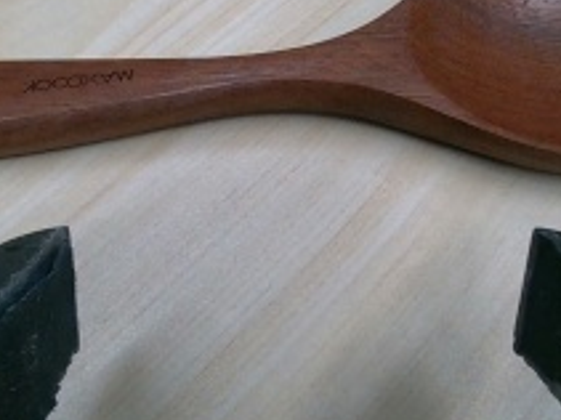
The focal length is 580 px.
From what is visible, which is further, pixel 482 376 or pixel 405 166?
pixel 405 166

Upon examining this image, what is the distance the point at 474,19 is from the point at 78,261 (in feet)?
0.392

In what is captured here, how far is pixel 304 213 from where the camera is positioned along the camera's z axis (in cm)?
13.6

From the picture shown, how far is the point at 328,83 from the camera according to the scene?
139mm

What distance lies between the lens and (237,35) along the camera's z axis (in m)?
0.162

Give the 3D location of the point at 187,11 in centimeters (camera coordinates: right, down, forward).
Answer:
(-2.7, -5.7, 16.5)

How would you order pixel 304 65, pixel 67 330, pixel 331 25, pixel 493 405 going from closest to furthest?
1. pixel 67 330
2. pixel 493 405
3. pixel 304 65
4. pixel 331 25

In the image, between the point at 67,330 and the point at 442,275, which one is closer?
the point at 67,330

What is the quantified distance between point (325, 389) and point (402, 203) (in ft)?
0.159

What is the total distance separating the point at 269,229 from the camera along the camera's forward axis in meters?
0.133

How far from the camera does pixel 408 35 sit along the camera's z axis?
0.482 ft

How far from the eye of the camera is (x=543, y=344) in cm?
9.0

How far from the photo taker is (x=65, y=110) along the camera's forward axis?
13.0cm

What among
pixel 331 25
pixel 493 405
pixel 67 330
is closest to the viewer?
pixel 67 330

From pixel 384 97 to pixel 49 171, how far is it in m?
0.082

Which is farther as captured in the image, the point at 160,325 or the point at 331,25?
the point at 331,25

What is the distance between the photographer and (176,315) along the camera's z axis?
0.121 m

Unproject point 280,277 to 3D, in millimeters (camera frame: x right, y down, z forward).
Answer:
(0, 15, 128)

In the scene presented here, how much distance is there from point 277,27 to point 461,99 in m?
0.056

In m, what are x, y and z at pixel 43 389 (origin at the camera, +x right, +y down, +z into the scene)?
(-0.034, 0.026, 0.079)

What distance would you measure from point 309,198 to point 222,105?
0.031 m

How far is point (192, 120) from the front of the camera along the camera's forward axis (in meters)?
0.143
